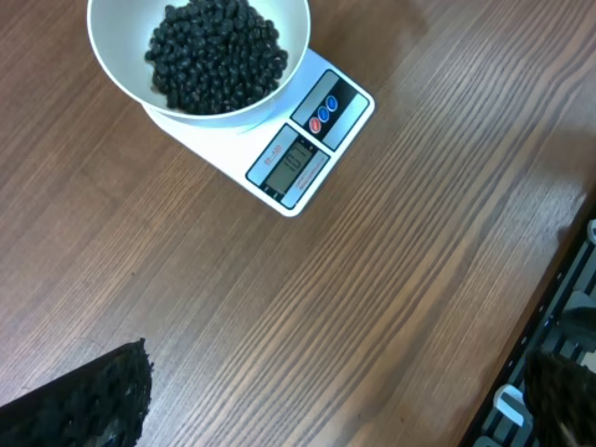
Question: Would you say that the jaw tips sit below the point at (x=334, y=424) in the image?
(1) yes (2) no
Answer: (2)

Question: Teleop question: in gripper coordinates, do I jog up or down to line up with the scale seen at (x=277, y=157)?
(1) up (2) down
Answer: (2)

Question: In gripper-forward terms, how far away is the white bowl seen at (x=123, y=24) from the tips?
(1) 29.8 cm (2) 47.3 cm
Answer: (1)

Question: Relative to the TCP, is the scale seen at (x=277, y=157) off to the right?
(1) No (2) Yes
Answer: (1)

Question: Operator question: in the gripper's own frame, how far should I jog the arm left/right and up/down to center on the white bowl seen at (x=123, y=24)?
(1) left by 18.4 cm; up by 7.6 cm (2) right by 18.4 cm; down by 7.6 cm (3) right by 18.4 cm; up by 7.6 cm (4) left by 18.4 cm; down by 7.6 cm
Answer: (1)

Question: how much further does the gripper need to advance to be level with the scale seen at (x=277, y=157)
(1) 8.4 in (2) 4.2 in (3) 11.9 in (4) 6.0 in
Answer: (3)

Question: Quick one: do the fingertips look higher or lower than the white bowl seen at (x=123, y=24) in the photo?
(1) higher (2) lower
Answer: (2)

